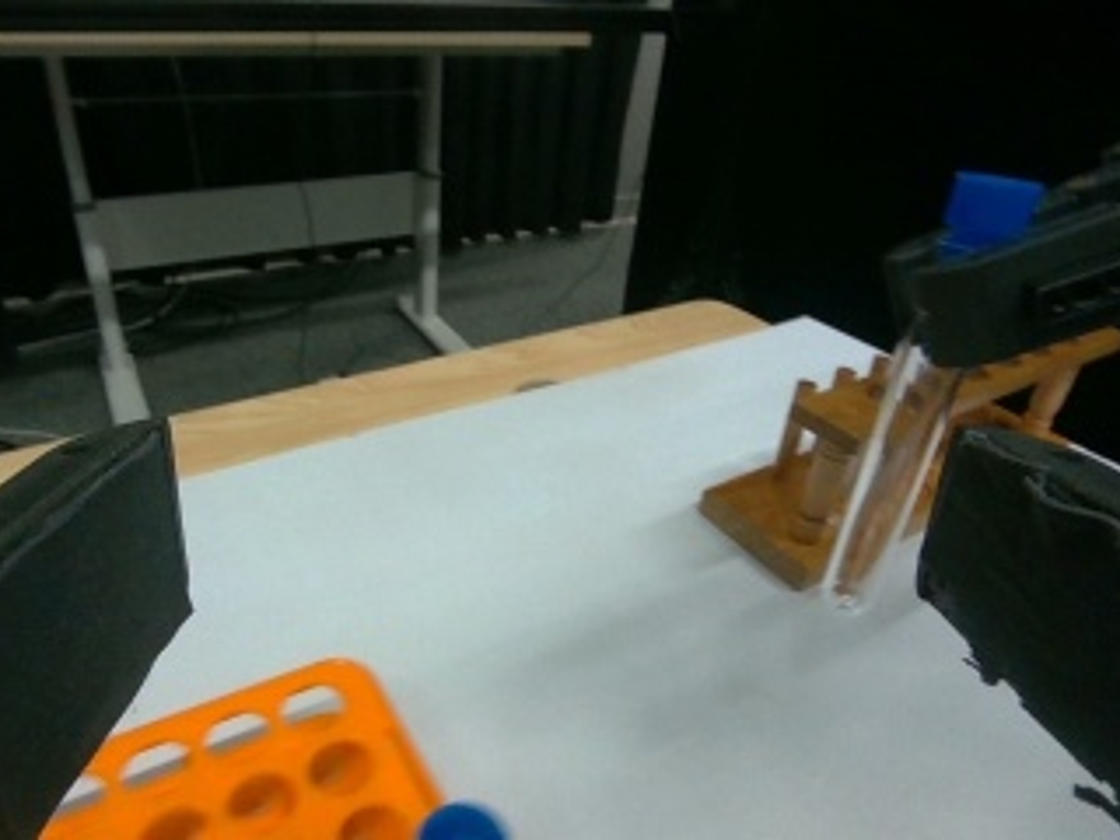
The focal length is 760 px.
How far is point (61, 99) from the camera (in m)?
1.355
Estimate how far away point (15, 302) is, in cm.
197.1
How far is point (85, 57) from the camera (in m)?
1.595
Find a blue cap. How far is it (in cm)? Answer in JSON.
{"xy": [992, 201], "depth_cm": 16.0}
